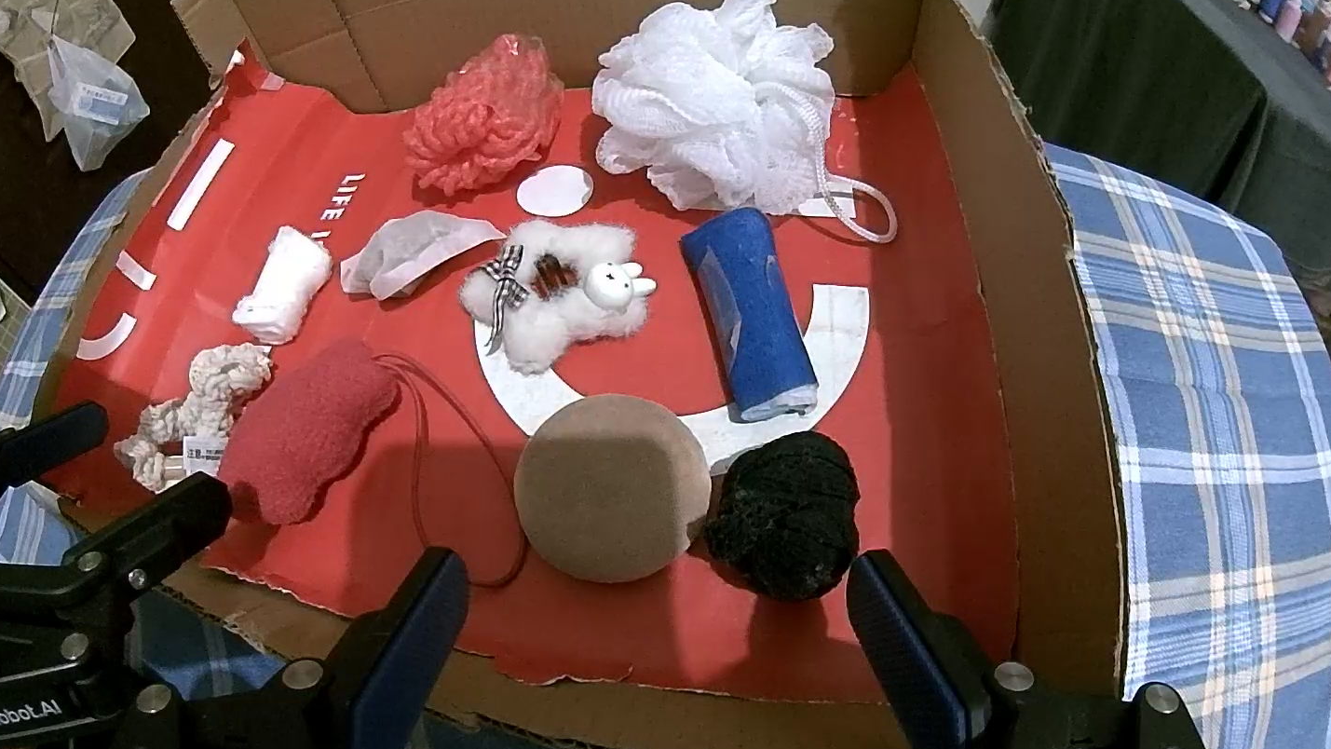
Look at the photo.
If a sheet slid horizontally across the camera's lens and covered the white disc before the black scrunchie, which side did it come in from, left or right?
Answer:
Left
To guard the black scrunchie against a sideways collision with the fluffy white bunny clip, on which side of the black scrunchie should a bumper go, right or left?
Answer:
Left
Someone ordered these by distance from the lens, farthest first: the white disc, then the tan round puff. Is that wrong or correct?
Answer:
Correct
Suppose a cable pulls the black scrunchie and the white disc toward the lens at the same speed. Does the black scrunchie arrive first?
Answer:
Yes
Suppose the image is rotated 180 degrees. Which of the black scrunchie or the fluffy white bunny clip would end up nearer the bottom edge?
Answer:
The fluffy white bunny clip
